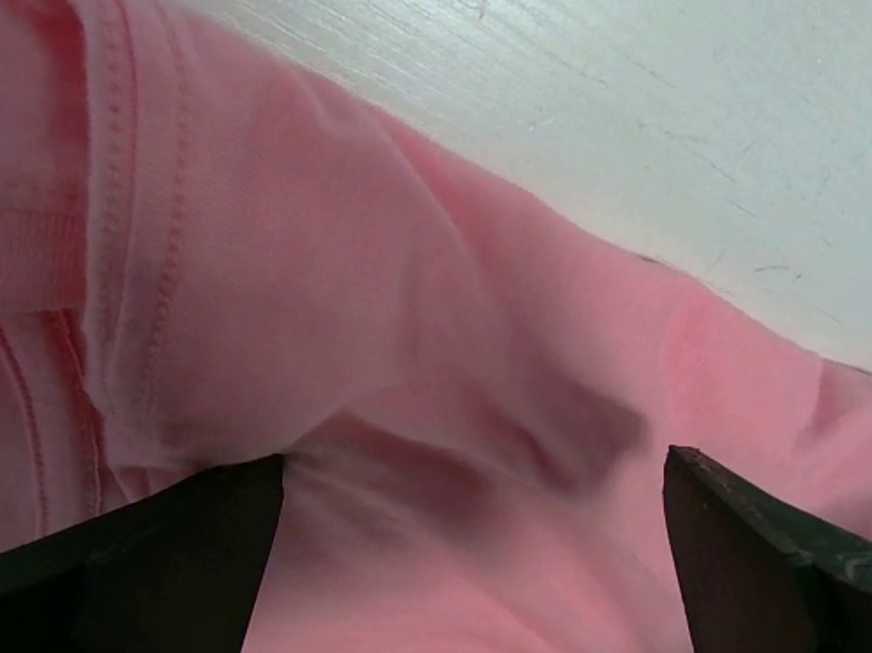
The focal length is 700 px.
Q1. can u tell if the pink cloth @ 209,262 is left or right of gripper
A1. left

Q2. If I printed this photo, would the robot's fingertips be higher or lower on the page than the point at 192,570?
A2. higher

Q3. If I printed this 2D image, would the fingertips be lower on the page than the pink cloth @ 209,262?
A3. yes

